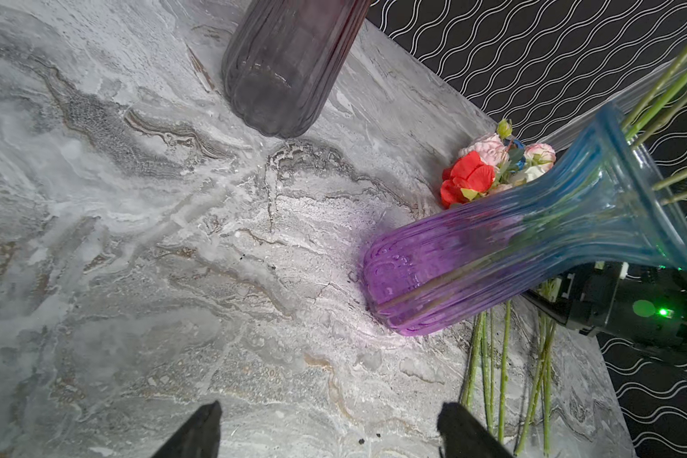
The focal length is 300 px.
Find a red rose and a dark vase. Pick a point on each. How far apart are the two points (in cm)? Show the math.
Red rose: at (470, 176), depth ≈ 42.3 cm
Dark vase: at (293, 38), depth ≈ 23.9 cm
Difference across the image ≈ 23.1 cm
Depth difference = 42.3 − 23.9 = 18.4 cm
Straight-line distance = √(difference across the image² + depth difference²) = √(23.1² + 18.4²) = 29.5 cm
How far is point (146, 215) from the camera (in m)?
0.224
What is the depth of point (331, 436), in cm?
24.3
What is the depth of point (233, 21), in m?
0.348
